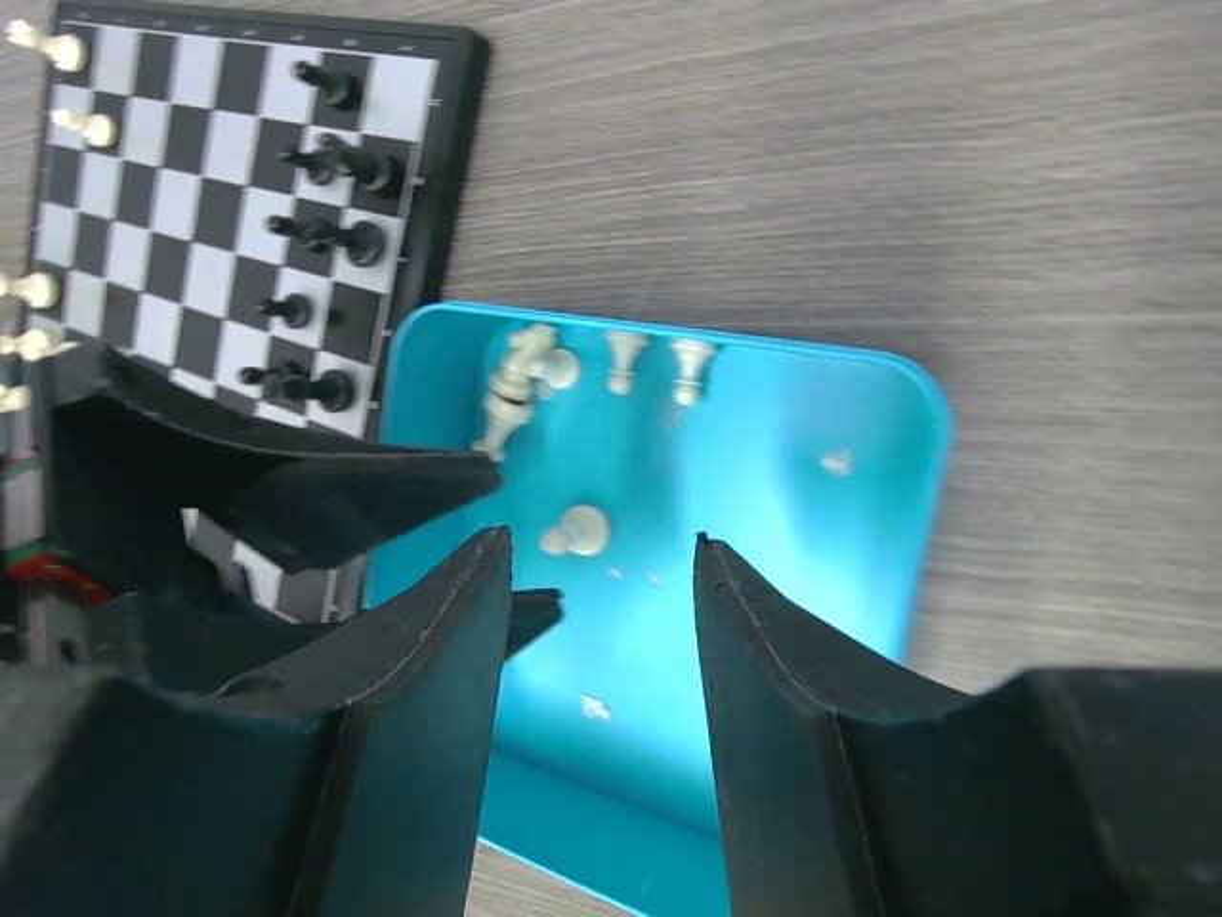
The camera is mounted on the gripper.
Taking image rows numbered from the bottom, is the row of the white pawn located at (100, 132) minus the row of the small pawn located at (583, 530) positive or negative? positive
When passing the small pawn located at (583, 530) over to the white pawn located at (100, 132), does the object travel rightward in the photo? no
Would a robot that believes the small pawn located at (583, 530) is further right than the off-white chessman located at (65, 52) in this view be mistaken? no
